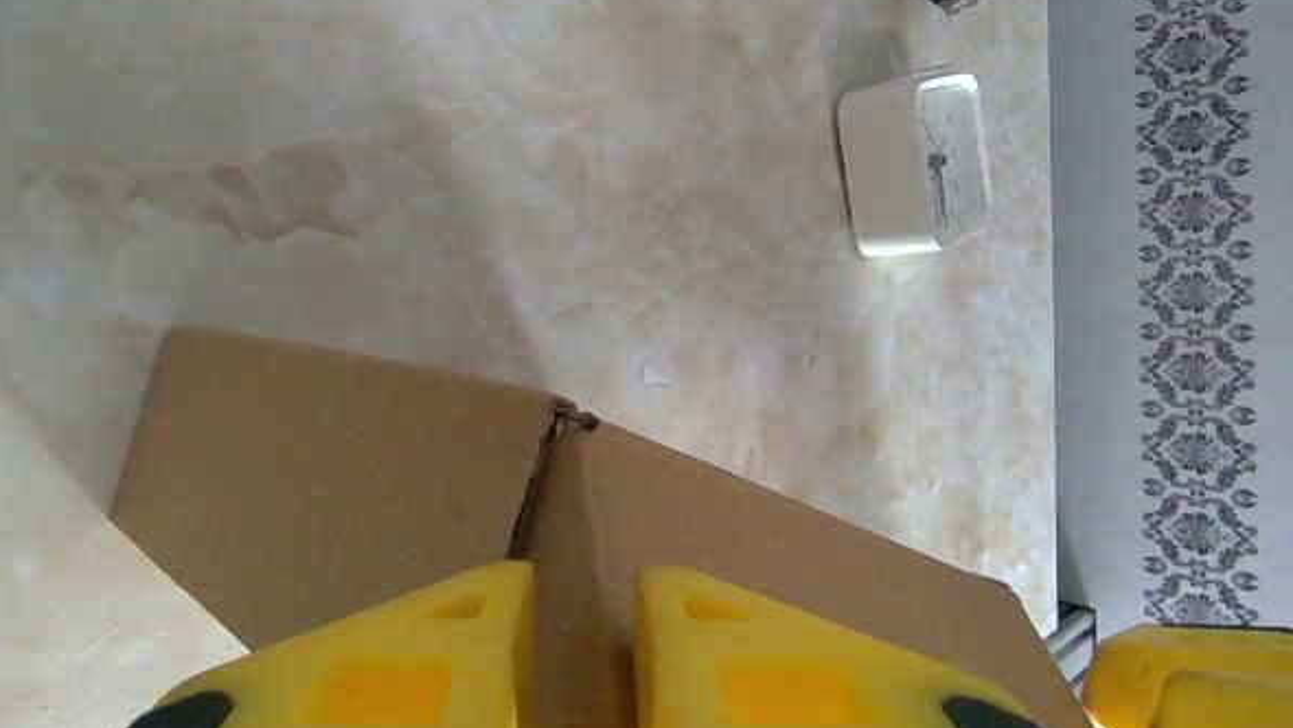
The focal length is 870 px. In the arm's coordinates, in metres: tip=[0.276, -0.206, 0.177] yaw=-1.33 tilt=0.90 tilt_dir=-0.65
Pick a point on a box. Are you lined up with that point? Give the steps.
Box: at (307, 483)
Going straight down, the gripper lands at: (411, 552)
Error right in the picture ≈ 0.002 m
Error up in the picture ≈ 0.005 m
Picture right, in the arm's axes = (cos(yaw), sin(yaw)) = (cos(-1.33), sin(-1.33)) = (0.238, -0.971)
Picture up, in the arm's axes = (-sin(yaw), cos(yaw)) = (0.971, 0.238)
Move = error right × picture right + error up × picture up = 0.002 × (0.238, -0.971) + 0.005 × (0.971, 0.238) = (0.005, -0.001) m
New position = tip + move = (0.276, -0.206) + (0.005, -0.001) = (0.281, -0.207) m
Length of the move = √(0.005² + (-0.001)²) = 0.005 m
Lined up (within 0.02 m)? 0.005 < 0.02, so yes
